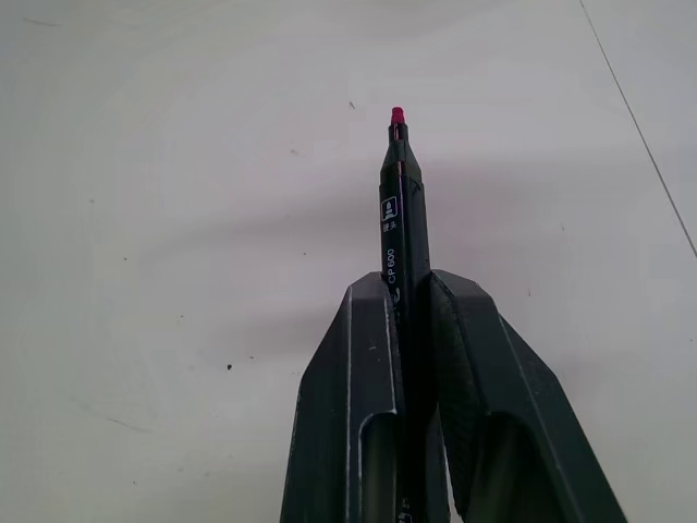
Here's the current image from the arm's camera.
Query: Find out if the dark marker at 400,218 is farther than 200 mm from the camera
Result: no
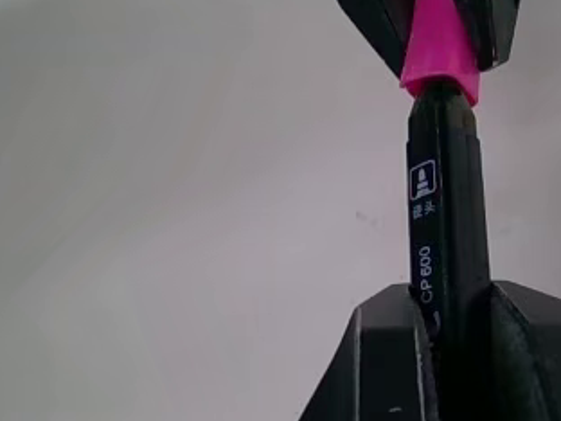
Query: Find out if point 441,295 is farther than 200 mm from the camera
Result: no
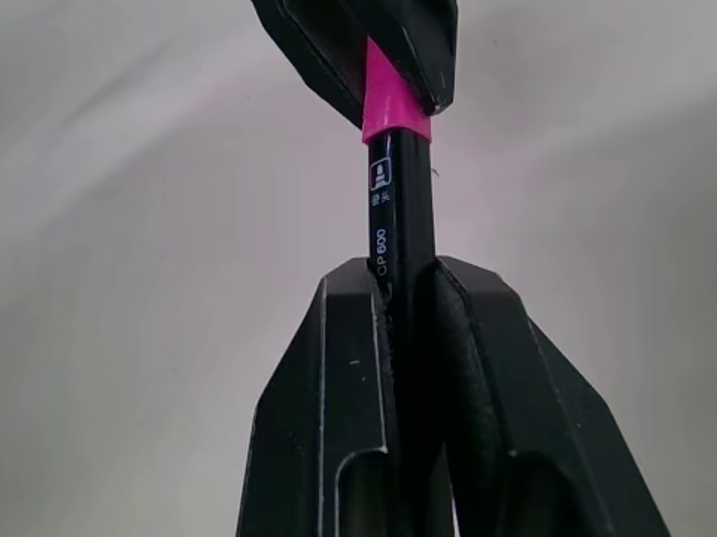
Query: Find out if point 522,218 is farther than 390 mm from the camera
Result: no
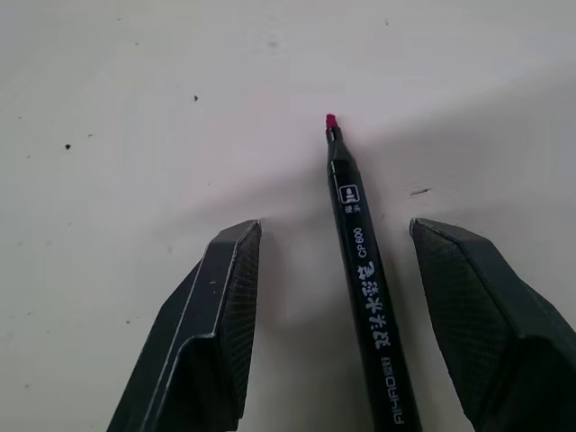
Query: Find out if the marker at 364,280 is farther than 200 mm from the camera
Result: no
